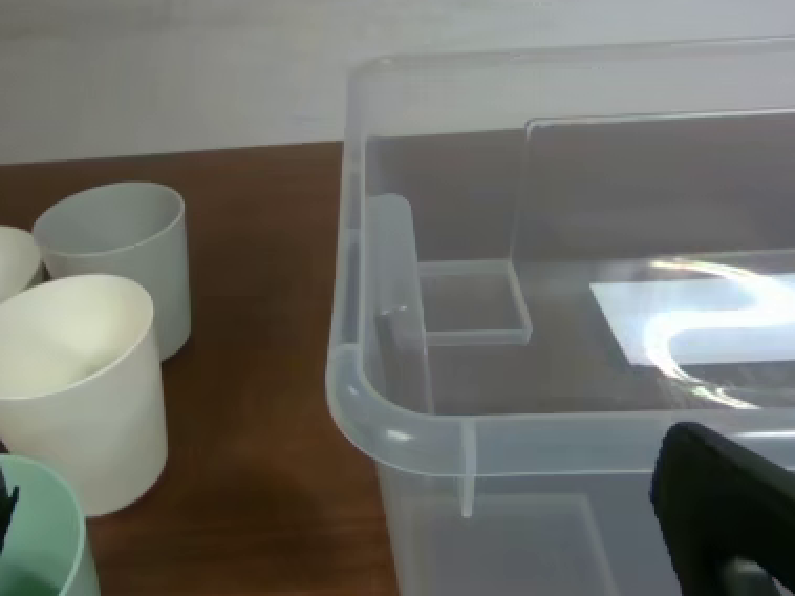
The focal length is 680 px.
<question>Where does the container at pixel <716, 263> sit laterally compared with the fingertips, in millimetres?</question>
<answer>Right by 229 millimetres.</answer>
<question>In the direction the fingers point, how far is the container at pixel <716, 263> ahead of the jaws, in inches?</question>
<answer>11.3 inches.</answer>
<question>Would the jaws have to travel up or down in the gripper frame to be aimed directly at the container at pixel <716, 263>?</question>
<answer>Down.</answer>
